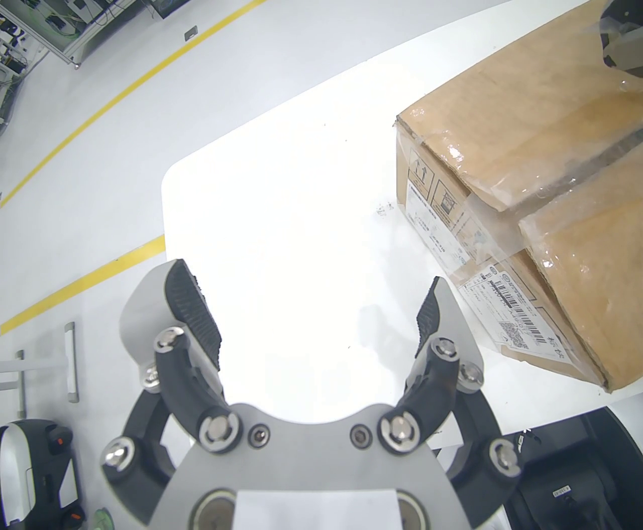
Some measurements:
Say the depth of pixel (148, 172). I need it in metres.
Approx. 1.44 meters

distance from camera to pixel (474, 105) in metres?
Approx. 0.18 meters

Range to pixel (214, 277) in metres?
Approx. 0.42 meters

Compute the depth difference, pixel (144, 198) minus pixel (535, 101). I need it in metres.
Approx. 1.24 meters

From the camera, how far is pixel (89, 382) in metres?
Approx. 1.25 meters

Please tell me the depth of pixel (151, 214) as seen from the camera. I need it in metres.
Approx. 1.36 meters

